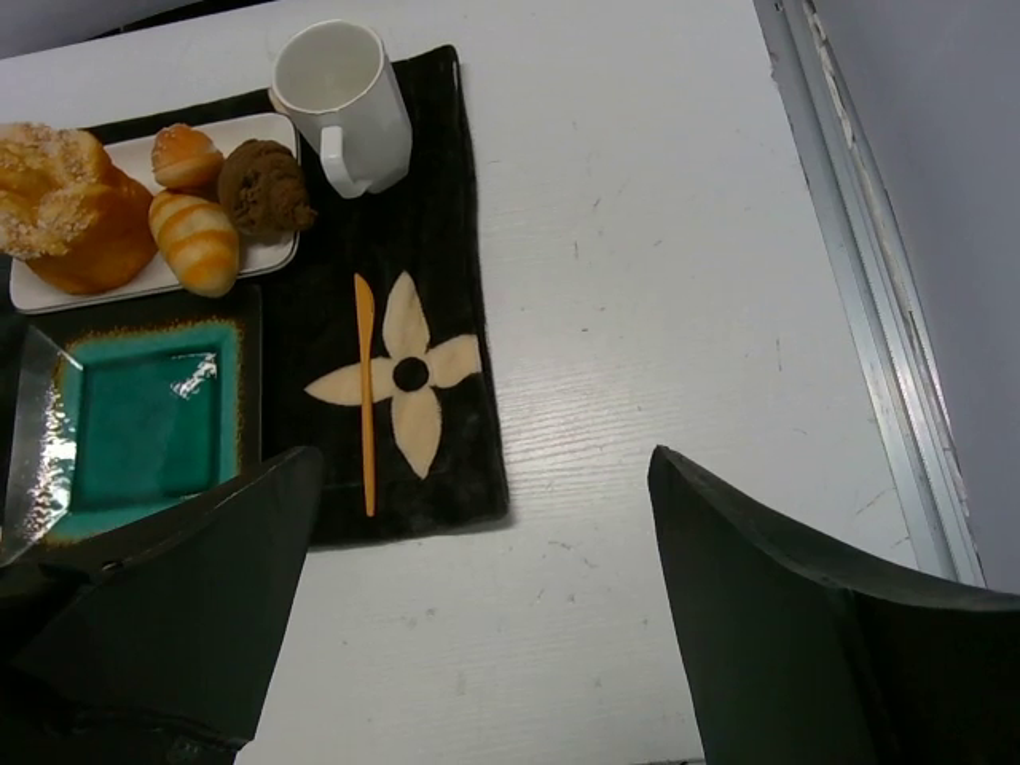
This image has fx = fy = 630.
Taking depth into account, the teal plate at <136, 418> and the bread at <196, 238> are 15.2 cm apart.
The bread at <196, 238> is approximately 5.3 cm in width.
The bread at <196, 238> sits 46.6 cm from the camera.
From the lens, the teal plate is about 49.2 cm away.
